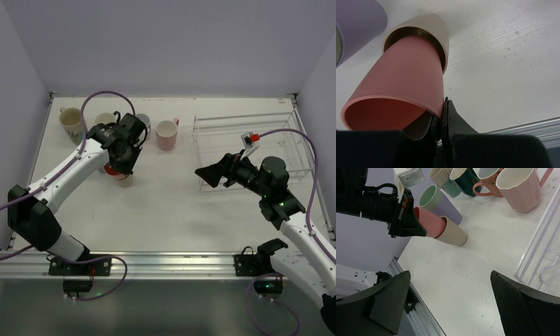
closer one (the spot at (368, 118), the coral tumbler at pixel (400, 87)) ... The coral tumbler at pixel (400, 87).
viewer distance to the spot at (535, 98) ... 31.0cm.
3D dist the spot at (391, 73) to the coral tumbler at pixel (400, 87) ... 1.7cm.
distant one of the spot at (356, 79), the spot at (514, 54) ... The spot at (356, 79).
